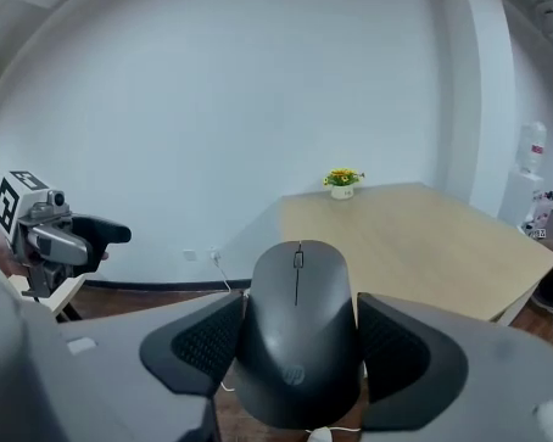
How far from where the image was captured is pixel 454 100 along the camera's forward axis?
0.78 m

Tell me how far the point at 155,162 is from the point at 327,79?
1.16 m

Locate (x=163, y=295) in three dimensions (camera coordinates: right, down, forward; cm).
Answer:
(-101.1, 66.3, 150.3)

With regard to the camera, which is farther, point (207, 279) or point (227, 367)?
point (207, 279)

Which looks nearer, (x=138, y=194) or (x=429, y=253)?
(x=429, y=253)

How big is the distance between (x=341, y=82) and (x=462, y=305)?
1149 mm

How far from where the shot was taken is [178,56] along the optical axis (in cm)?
79.7

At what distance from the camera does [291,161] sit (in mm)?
1048

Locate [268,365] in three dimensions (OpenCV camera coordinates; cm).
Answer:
(-0.5, 6.6, 7.4)

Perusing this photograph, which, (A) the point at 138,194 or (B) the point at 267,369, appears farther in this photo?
(A) the point at 138,194

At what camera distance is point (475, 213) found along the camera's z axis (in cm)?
57.6

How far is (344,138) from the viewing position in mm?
975

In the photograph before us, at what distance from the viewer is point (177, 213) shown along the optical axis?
3.967ft

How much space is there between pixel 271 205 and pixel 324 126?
0.58m

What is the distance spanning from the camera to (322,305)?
3.40 inches

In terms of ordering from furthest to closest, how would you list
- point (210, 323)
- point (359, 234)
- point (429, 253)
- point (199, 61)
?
point (199, 61), point (359, 234), point (429, 253), point (210, 323)

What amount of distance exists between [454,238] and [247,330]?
30.25 inches

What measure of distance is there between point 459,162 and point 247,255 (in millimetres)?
1712

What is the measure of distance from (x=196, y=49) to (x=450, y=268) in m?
1.54

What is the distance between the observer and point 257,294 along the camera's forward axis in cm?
10.1

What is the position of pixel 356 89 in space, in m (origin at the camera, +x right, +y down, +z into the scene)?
(0.444, -0.766, 0.848)

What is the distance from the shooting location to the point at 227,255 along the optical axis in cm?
133.6

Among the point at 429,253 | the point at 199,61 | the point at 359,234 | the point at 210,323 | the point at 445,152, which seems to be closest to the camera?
the point at 210,323
